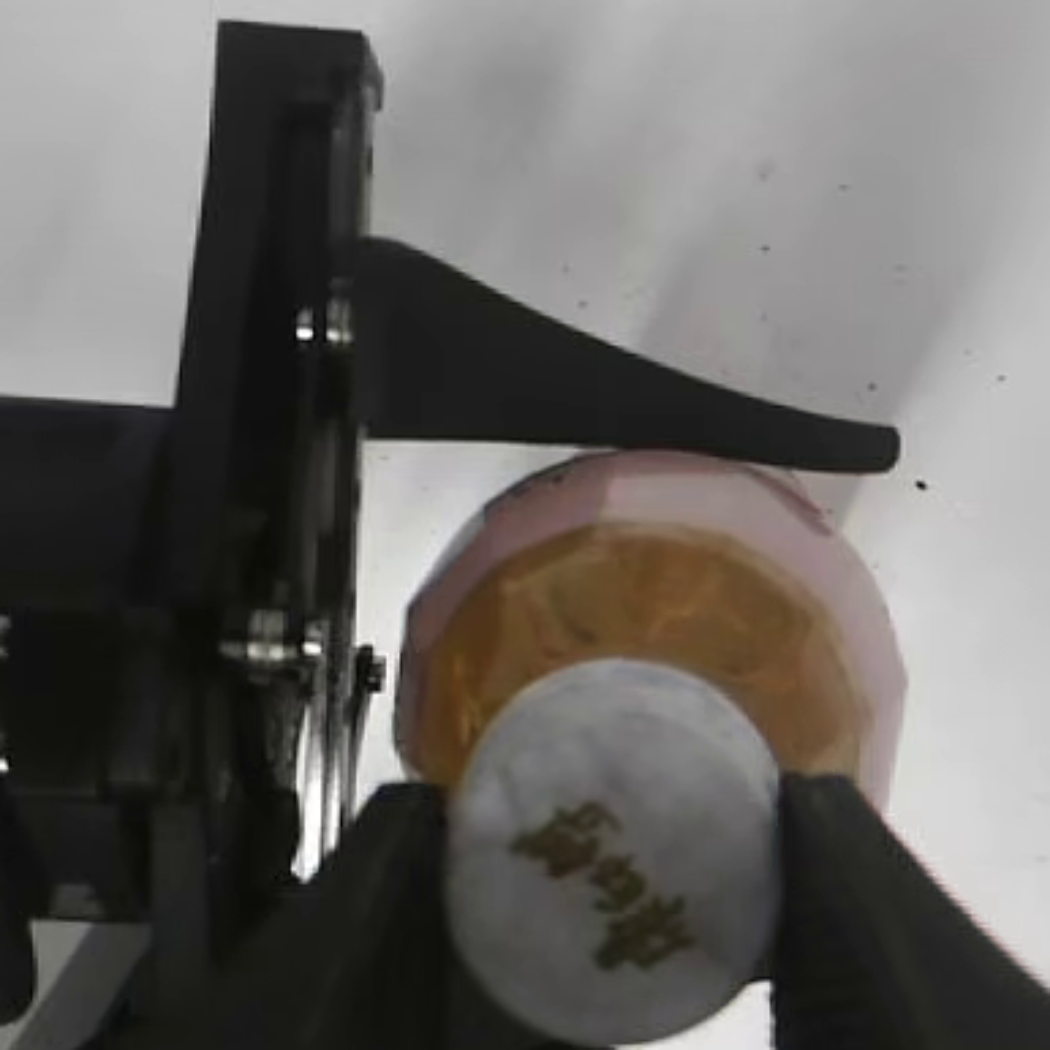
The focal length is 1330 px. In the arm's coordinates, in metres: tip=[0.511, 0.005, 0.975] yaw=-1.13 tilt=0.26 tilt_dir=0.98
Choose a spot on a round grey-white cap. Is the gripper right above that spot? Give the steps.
Round grey-white cap: at (616, 852)
Where the gripper would land: (616, 882)
Gap right in the image: about 0.001 m
Gap up in the image: about 0.009 m
Image right, in the arm's axes = (cos(yaw), sin(yaw)) = (cos(-1.13), sin(-1.13)) = (0.427, -0.904)
Image up, in the arm's axes = (-sin(yaw), cos(yaw)) = (0.904, 0.427)
Move = gap right * image right + gap up * image up = 0.001 * (0.427, -0.904) + 0.009 * (0.904, 0.427) = (0.009, 0.003) m
Target = tip + move = (0.511, 0.005) + (0.009, 0.003) = (0.520, 0.008) m
Length of the move = sqrt(0.009^2 + 0.003^2) = 0.009 m
Lined up (within 0.02 m)? 0.009 < 0.02, so yes
